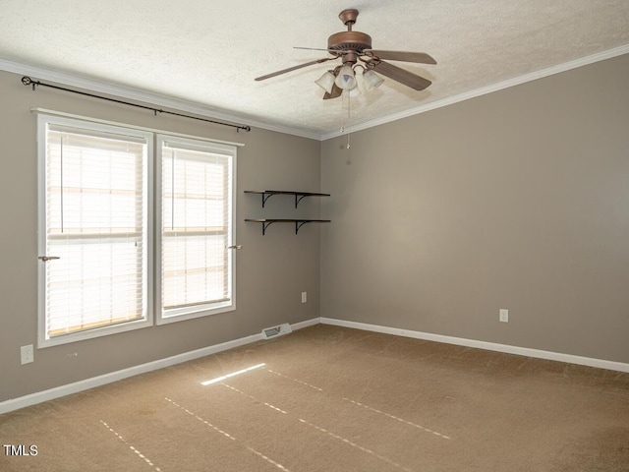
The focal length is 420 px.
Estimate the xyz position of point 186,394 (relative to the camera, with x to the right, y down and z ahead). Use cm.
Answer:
(-98, 122, 323)

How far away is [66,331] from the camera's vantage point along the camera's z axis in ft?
10.7

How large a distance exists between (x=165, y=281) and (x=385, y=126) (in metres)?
2.96

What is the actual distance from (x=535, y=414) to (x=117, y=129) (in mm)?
3826

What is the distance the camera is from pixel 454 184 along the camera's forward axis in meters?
4.38

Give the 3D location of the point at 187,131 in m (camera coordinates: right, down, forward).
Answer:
(-1.23, -1.01, 4.07)

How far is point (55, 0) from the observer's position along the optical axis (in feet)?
7.55

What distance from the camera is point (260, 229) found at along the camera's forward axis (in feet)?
15.7

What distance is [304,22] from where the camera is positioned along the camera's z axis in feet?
8.54

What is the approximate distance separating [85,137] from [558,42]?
3.69 m

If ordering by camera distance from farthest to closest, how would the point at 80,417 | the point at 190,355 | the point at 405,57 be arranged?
the point at 190,355, the point at 80,417, the point at 405,57

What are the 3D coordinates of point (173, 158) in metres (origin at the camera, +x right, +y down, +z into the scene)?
(-1.33, -0.73, 3.97)

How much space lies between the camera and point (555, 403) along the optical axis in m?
2.93

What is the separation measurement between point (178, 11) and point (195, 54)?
0.58 metres

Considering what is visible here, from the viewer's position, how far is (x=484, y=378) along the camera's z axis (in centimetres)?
345

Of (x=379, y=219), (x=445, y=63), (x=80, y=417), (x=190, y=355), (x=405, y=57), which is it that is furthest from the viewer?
(x=379, y=219)

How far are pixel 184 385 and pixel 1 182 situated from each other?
79.0 inches

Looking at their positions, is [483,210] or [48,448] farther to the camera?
[483,210]

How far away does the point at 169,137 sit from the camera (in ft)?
12.9

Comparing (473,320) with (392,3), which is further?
(473,320)

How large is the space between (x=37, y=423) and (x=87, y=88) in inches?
98.4

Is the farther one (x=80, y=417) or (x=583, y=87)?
(x=583, y=87)

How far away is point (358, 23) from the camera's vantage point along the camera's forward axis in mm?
2631
